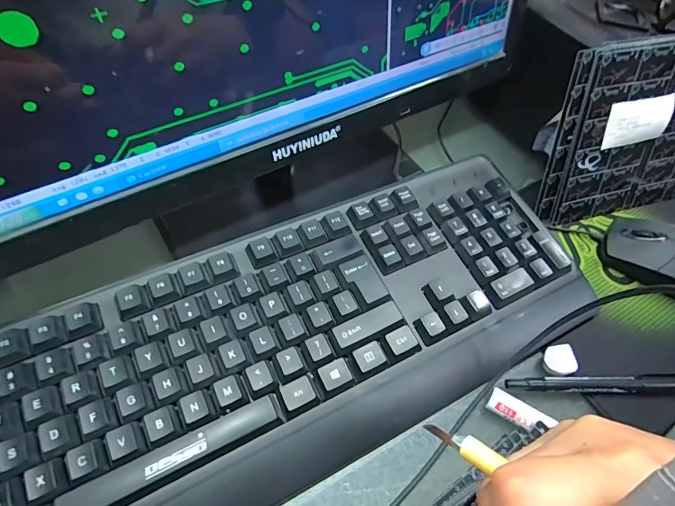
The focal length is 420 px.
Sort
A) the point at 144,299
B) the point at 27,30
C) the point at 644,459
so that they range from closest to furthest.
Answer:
the point at 644,459, the point at 27,30, the point at 144,299

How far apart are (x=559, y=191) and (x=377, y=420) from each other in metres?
0.247

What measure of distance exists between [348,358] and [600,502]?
0.153m

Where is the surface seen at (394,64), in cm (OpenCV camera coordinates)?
(4.3, -14.0, 31.3)

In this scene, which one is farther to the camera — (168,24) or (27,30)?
(168,24)

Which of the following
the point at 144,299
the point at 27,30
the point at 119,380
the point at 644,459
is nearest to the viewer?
the point at 644,459

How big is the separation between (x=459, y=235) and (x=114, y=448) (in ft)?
0.832

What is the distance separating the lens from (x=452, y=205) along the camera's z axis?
1.070ft

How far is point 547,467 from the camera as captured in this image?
5.57 inches

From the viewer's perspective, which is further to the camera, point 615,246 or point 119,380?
point 615,246

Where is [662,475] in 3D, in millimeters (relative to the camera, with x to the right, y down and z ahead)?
(97, 66, 120)

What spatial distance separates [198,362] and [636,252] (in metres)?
0.337

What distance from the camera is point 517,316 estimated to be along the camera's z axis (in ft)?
0.960

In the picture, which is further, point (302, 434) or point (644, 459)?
point (302, 434)

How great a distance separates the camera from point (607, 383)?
280 mm

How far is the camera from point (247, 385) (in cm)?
24.9

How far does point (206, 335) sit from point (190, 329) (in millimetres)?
11

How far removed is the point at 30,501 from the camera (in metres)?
0.216

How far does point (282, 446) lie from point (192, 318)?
95 millimetres

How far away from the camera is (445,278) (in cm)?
30.1

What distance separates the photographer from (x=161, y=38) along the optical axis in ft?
1.463

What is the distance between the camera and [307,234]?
0.304m

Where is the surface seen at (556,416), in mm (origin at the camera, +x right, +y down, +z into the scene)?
(147, 109, 274)
